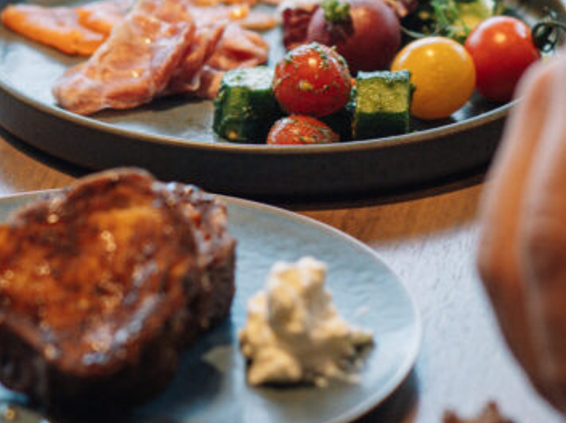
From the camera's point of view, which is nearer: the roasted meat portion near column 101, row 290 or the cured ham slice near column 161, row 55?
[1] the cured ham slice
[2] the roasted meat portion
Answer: 2
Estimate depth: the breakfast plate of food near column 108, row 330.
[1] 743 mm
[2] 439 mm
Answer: 1
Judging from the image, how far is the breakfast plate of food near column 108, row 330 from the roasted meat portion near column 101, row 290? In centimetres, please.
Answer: 2.1 cm
